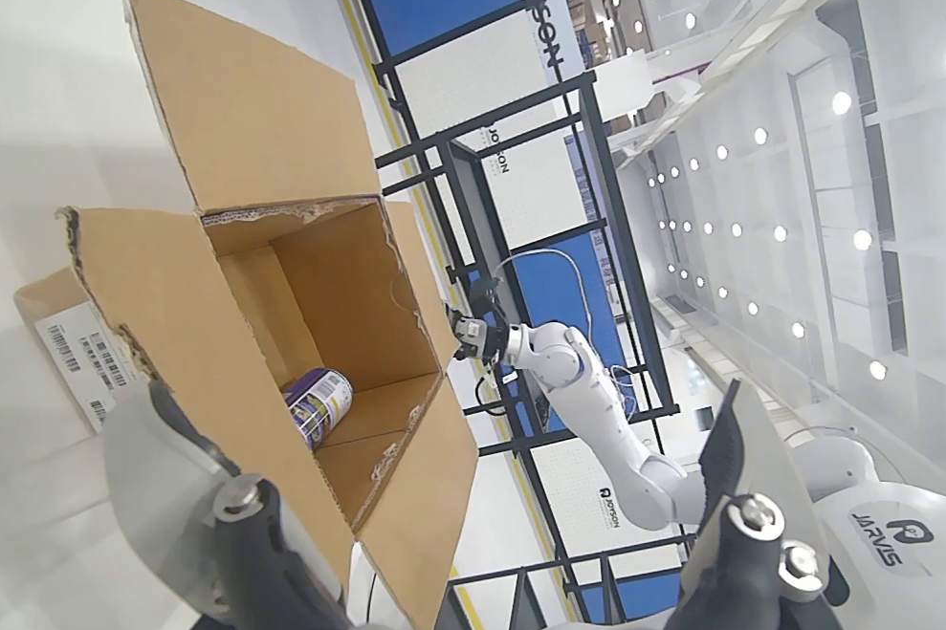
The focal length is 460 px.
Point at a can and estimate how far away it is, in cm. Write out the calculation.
Location: (317, 405)
Edges: (304, 375), (336, 424)
Size in the image = √((336 − 304)² + (424 − 375)²) = 59 px
Physical size ≈ 6.4 cm
Depth = focal length × physical size / size in the image = 460 × 6.4 / 59 = 49.9 cm
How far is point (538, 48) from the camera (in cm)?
282.9
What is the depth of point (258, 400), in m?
0.24
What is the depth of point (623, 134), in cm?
555.9
